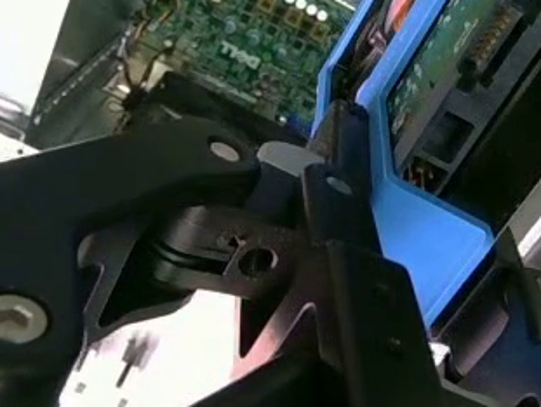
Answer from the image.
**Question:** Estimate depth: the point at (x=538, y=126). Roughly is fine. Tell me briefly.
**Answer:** 0.13 metres.

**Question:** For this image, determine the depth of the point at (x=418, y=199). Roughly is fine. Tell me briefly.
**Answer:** 0.13 metres or so.

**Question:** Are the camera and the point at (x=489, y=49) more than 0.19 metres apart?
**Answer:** no

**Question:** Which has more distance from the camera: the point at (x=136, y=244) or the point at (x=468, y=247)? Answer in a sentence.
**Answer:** The farther one is the point at (x=468, y=247).

